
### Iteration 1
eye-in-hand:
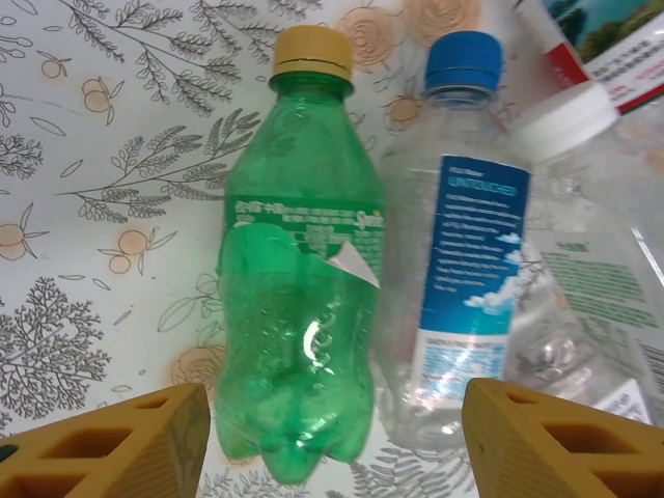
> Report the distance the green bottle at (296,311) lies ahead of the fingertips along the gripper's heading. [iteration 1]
~0.04 m
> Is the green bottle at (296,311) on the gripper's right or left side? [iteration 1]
left

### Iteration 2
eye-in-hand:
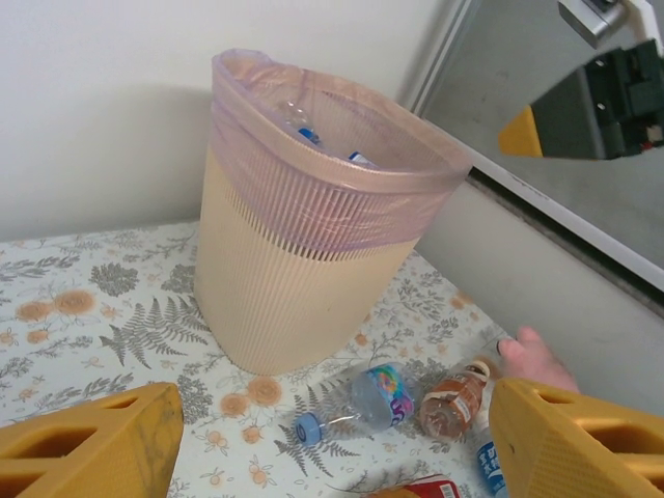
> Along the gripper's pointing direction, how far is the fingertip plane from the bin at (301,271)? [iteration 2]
~0.27 m
